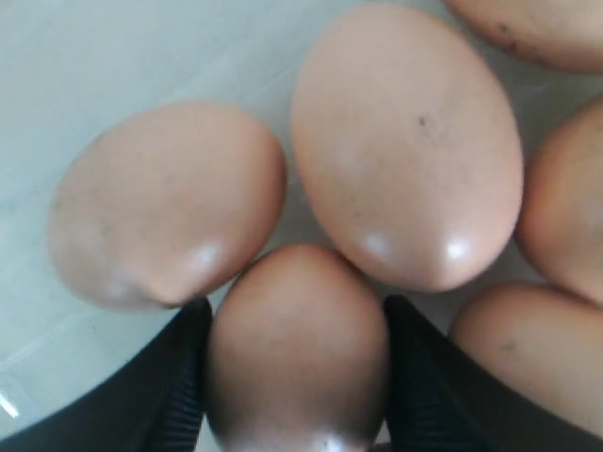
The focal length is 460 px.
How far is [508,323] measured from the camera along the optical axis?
0.306 feet

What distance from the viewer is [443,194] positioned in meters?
0.08

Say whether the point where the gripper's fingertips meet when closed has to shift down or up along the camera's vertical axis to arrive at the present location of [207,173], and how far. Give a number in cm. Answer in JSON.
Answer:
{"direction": "up", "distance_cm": 3.9}

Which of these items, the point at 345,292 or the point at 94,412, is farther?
the point at 345,292

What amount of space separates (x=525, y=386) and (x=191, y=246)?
0.07 m

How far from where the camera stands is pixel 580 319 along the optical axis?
8.9 centimetres

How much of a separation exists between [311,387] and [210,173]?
0.05 metres

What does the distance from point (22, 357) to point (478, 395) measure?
0.471 ft

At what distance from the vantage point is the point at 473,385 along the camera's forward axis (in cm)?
8.0

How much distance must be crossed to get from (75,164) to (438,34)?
0.08 meters

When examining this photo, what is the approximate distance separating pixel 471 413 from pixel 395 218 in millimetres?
33

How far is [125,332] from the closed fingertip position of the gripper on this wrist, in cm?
5.9

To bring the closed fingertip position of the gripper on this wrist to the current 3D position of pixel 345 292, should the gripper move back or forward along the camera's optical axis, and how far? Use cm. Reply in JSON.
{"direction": "back", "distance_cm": 2.6}

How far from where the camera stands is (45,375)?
15.3 cm

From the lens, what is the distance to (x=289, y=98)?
0.407 feet

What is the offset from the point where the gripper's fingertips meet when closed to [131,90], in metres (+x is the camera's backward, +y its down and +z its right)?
(-0.008, -0.064, -0.046)

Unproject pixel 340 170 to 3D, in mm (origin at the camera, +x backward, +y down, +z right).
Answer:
(-85, -7, 7)

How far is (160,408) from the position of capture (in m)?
0.08

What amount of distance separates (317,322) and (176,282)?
0.099 feet

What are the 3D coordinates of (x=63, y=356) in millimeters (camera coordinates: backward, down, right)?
(-150, 48, -76)

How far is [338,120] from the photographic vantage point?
0.276 feet

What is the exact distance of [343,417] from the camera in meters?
0.09

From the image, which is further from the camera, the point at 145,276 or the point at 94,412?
the point at 145,276

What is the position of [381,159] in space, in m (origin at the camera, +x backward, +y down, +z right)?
(-0.081, -0.008, 0.014)
